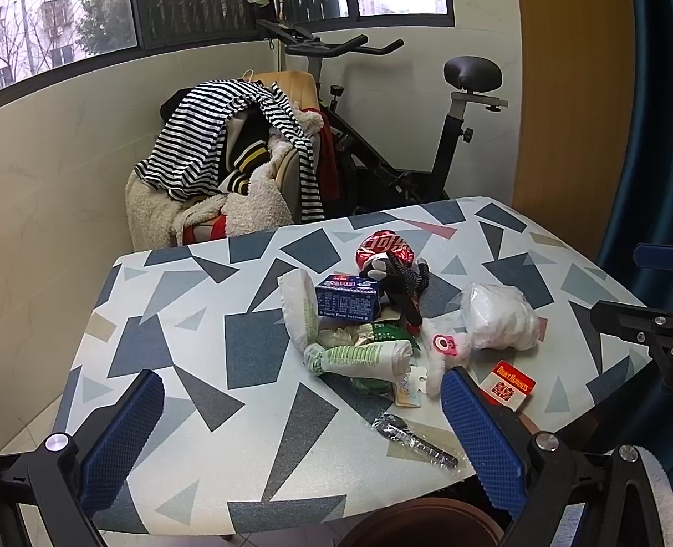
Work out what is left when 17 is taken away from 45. 28
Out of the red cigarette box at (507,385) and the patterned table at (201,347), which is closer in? red cigarette box
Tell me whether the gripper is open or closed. The gripper is open, with its two blue-padded fingers spread wide apart.
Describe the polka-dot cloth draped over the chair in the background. The cloth draped over the chair has black and white stripes, not polka dots.
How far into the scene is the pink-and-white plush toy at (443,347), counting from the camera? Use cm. 39.3
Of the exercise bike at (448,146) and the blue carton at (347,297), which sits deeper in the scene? exercise bike
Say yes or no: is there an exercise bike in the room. Yes, behind the table.
